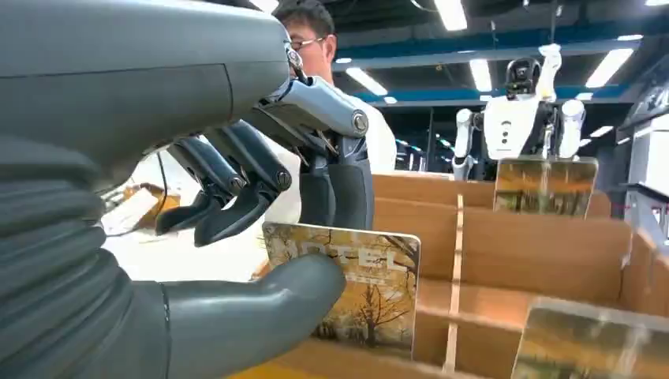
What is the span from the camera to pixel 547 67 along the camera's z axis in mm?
1361

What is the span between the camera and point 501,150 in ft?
4.831

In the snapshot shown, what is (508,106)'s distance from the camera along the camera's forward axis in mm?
1455

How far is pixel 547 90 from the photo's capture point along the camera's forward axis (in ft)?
4.536

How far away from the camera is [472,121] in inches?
63.65

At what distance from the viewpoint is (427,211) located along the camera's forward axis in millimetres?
228

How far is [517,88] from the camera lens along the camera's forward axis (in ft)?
4.873

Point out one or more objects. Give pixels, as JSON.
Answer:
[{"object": "card", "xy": [355, 288]}]

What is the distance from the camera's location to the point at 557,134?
4.664ft
